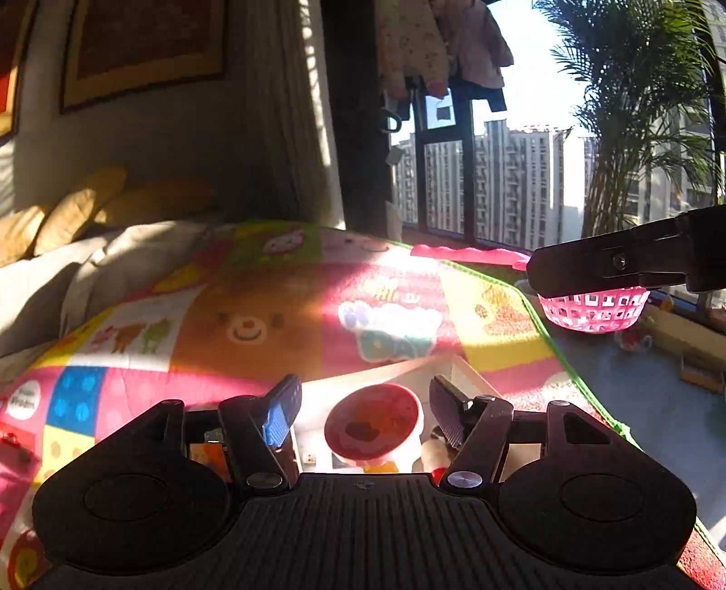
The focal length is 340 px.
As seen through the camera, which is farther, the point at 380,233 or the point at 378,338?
the point at 380,233

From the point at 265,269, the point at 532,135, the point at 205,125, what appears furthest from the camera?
the point at 532,135

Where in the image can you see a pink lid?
(374, 427)

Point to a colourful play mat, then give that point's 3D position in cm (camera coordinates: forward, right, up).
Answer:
(254,327), at (41.9, -13.9, -3.5)

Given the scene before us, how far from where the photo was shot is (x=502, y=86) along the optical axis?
1.57 metres

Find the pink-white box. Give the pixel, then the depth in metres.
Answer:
(469, 379), 0.347 metres

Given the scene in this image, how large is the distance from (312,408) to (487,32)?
2095 millimetres

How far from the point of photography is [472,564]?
39 mm

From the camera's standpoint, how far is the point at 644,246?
70mm

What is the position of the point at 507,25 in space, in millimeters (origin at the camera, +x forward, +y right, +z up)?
(1501, 934, 1777)

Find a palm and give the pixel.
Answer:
(635,114)

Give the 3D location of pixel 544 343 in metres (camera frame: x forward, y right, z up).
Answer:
(0.456, 0.273, -0.065)

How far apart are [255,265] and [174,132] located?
0.84 meters

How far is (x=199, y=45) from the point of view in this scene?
884 mm

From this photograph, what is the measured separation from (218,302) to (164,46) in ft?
3.74

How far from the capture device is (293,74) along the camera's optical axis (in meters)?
0.72

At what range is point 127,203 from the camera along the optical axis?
0.81 meters

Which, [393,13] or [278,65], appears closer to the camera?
[278,65]

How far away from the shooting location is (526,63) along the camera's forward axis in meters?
1.57

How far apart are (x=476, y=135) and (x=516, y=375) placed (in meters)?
2.55

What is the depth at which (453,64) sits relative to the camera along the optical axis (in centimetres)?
139.2
